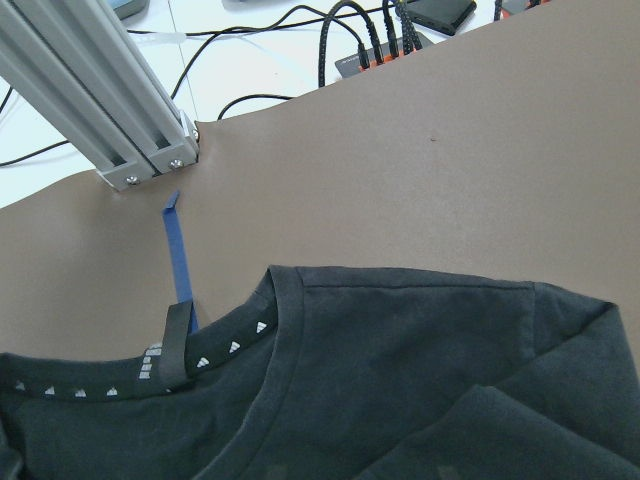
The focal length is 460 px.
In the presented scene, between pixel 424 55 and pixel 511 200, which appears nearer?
pixel 511 200

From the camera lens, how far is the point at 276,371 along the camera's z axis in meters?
0.255

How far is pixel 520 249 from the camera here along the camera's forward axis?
267mm

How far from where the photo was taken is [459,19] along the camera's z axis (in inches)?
18.93

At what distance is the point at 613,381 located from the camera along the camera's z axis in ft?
0.727

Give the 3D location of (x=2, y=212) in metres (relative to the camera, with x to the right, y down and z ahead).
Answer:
(-0.240, -0.020, 0.347)

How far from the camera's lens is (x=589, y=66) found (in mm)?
312

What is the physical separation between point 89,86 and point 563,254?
0.280 m

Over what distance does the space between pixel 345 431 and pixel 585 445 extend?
11.0 centimetres

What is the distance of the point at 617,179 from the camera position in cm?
27.4

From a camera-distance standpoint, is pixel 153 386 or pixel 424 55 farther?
pixel 424 55

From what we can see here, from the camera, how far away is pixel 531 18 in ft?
1.112

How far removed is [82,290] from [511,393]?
0.876 ft

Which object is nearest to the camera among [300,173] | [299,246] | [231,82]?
[299,246]

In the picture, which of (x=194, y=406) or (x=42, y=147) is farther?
(x=42, y=147)

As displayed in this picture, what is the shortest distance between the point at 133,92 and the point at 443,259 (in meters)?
0.204

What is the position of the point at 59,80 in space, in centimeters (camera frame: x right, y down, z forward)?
(-13.8, -8.3, 24.3)

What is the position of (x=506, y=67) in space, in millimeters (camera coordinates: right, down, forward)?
(130, -120, 324)

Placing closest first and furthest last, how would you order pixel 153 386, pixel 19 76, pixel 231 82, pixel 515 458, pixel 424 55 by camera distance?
pixel 515 458 < pixel 19 76 < pixel 153 386 < pixel 424 55 < pixel 231 82

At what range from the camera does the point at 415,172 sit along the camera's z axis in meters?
0.301

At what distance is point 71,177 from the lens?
34.6 cm

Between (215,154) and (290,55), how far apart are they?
9.34 inches

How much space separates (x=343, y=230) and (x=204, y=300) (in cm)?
9.7
